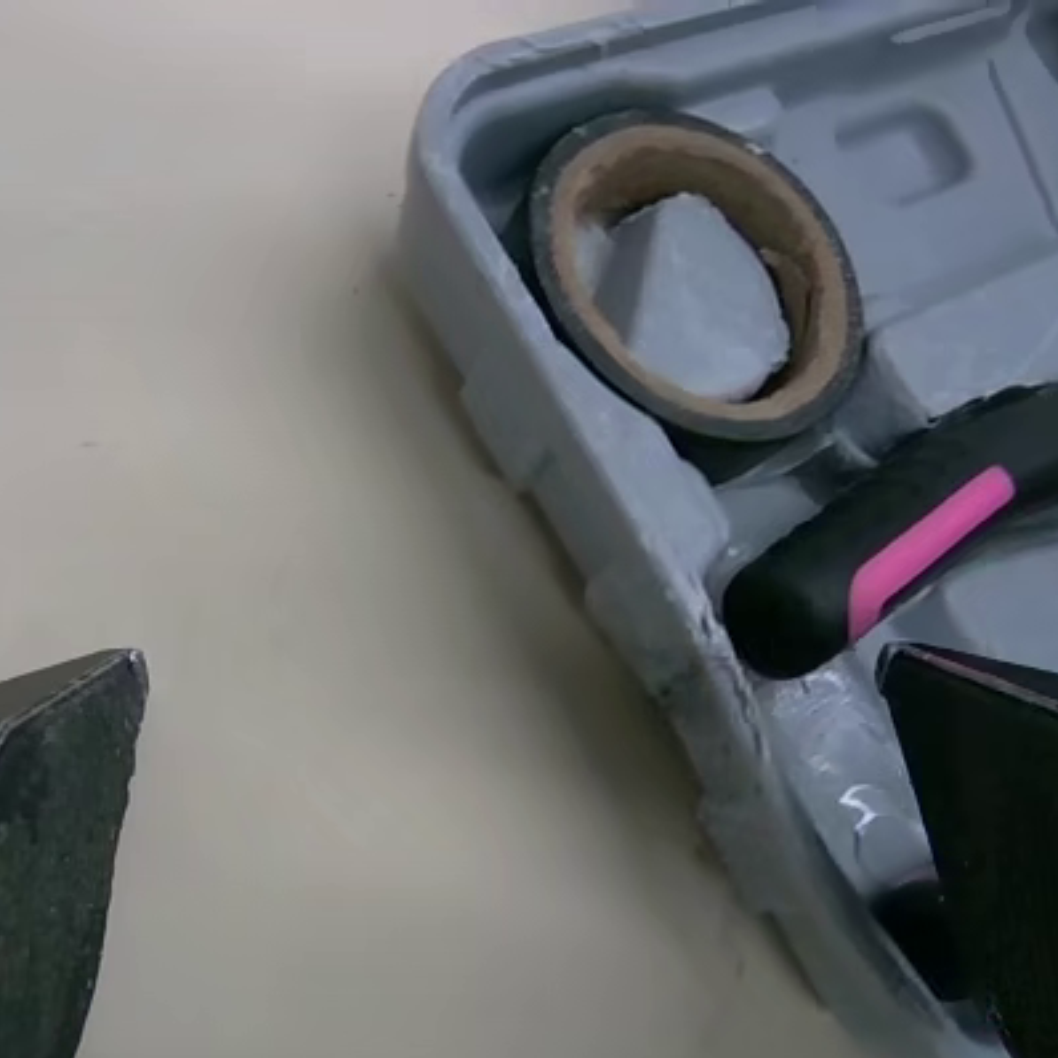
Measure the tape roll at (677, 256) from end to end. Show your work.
Real size: about 4.1 cm
Edge pixels: (561, 140), (830, 409)
Size in pixels = sqrt((830 - 561)^2 + (409 - 140)^2) = 380 px
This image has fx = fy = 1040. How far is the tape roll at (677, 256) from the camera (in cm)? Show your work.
Distance from the camera = focal length * real size / size in pixels = 1040 * 4.1 / 380 = 11.2 cm
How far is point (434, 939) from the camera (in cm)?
10.0
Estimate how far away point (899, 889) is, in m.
0.106
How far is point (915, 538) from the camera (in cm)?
10.3
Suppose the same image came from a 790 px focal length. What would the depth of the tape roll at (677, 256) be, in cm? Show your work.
Distance from the camera = focal length * real size / size in pixels = 790 * 4.1 / 380 = 8.5 cm
